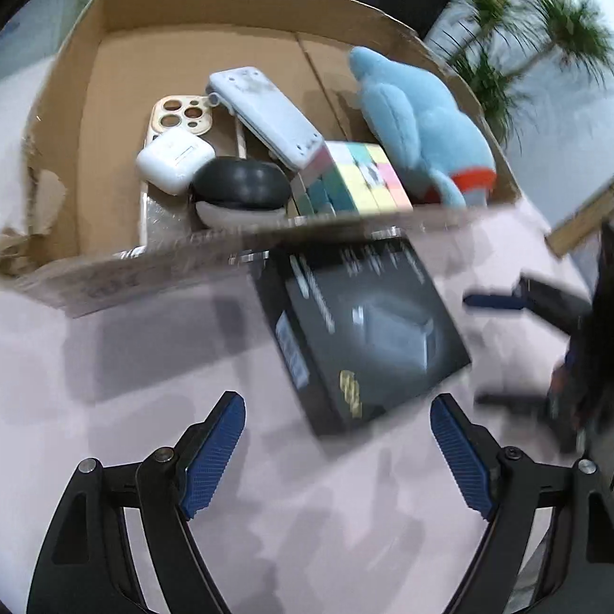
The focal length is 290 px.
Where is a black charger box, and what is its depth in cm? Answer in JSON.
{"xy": [362, 325], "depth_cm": 14.3}
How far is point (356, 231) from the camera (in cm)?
15.8
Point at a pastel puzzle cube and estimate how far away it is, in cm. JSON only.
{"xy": [346, 177], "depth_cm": 16.1}
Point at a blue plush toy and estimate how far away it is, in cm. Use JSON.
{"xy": [440, 156], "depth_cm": 20.0}
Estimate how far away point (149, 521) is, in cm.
4.3
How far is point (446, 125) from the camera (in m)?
0.196
